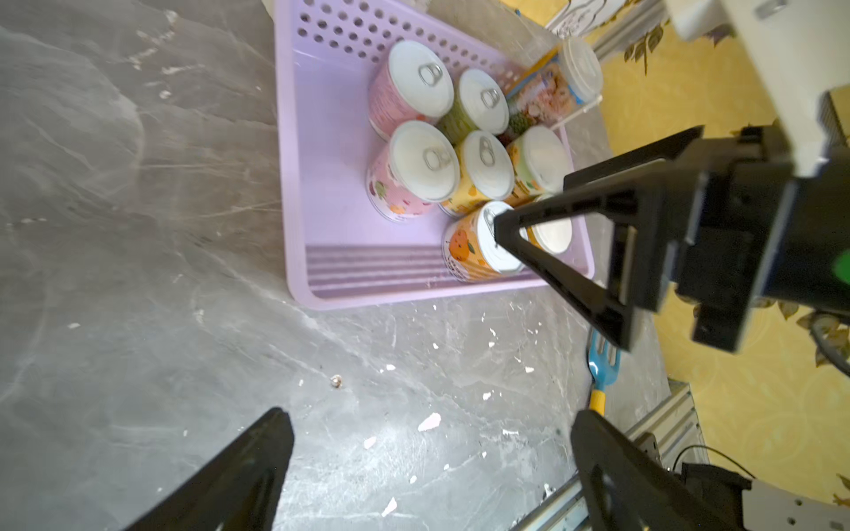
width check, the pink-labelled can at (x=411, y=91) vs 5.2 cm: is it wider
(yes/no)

Yes.

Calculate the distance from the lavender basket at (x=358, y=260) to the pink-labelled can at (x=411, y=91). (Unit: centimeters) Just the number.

16.4

